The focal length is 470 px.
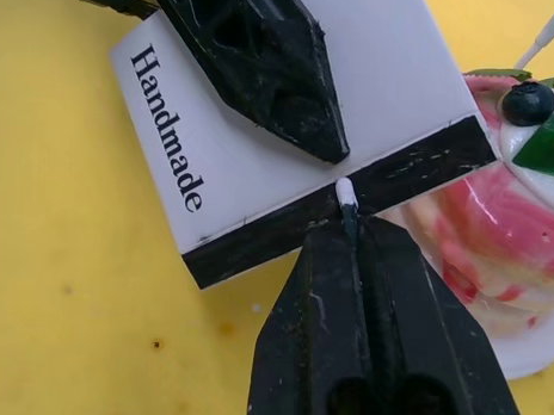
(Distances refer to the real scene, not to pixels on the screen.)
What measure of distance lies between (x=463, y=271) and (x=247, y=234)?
0.070 meters

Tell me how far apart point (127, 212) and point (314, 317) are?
5.06 inches

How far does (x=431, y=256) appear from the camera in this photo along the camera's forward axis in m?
0.154

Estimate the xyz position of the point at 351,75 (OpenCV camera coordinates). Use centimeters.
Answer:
(1.8, -3.2, 11.0)

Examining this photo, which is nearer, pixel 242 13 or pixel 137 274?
pixel 242 13

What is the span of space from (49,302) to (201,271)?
2.38 inches

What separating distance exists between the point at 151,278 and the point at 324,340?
11.7cm

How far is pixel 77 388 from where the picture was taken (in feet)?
0.490

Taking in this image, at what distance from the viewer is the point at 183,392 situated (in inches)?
6.06

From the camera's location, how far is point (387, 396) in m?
0.062

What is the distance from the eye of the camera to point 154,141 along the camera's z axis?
0.133m

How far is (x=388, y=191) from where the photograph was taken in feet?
0.381

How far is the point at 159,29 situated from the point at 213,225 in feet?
0.189

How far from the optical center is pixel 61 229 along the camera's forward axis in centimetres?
17.1

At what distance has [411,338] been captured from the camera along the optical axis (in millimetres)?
62

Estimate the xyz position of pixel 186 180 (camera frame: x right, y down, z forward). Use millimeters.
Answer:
(-24, -7, 129)

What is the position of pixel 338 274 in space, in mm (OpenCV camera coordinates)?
(10, 11, 74)

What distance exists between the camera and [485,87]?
0.141 metres

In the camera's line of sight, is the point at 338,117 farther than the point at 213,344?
No

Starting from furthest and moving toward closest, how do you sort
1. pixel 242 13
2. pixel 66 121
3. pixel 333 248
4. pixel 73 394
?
pixel 66 121 → pixel 73 394 → pixel 242 13 → pixel 333 248

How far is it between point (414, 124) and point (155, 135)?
7.1cm

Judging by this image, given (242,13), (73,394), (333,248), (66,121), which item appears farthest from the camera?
(66,121)

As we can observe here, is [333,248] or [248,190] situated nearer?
[333,248]
